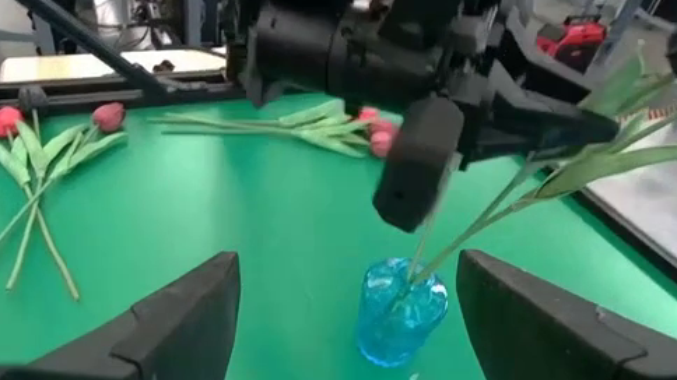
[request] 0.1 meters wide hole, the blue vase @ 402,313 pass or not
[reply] Yep
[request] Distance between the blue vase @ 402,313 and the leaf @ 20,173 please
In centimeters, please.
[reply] Approximately 45.1 centimeters
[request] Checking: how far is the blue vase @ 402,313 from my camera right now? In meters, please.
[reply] Approximately 0.347 meters
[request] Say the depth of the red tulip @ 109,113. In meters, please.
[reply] Approximately 0.593 meters
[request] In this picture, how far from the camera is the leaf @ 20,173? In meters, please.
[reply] Approximately 0.513 meters
